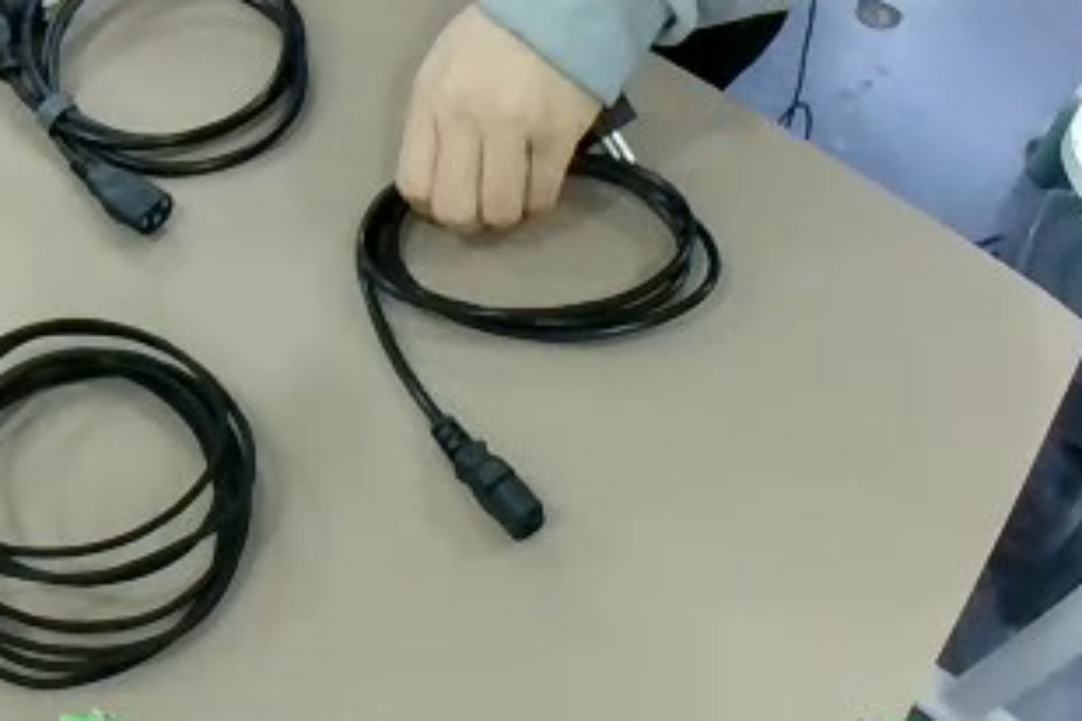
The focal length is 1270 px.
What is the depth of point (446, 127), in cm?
56.0
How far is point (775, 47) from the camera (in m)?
1.946
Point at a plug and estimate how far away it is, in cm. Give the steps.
Position in the image: (488, 477)
Edge pixels: (435, 426), (539, 530)
Size in the image = √((539 - 435)² + (530 - 426)²) = 147 px
Real size ≈ 6.2 cm
Distance = focal length × real size / size in the image = 1270 × 6.2 / 147 = 53.6 cm
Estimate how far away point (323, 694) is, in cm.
49.2
